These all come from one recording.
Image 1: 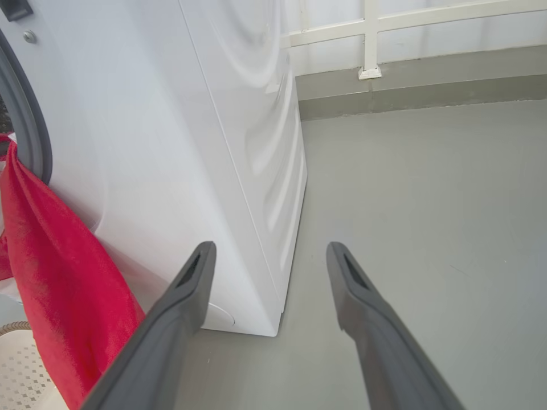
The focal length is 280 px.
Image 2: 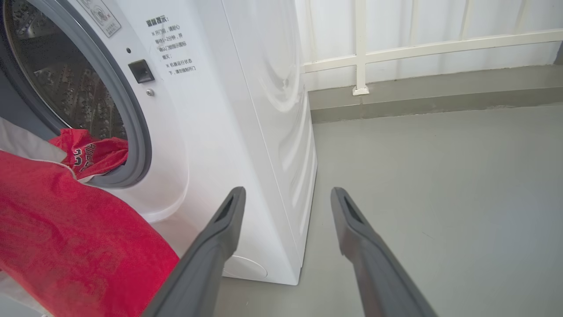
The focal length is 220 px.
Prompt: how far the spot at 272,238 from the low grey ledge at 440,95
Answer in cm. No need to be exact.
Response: 89 centimeters

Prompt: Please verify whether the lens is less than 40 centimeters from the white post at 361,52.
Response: nope

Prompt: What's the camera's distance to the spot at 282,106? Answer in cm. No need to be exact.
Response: 37 centimeters

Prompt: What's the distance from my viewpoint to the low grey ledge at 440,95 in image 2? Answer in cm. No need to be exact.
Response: 83 centimeters

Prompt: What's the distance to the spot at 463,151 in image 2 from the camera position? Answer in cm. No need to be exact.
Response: 66 centimeters

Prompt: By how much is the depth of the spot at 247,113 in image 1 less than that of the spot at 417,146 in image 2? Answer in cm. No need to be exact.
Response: 43 centimeters

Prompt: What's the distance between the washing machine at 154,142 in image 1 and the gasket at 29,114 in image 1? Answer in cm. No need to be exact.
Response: 13 centimeters

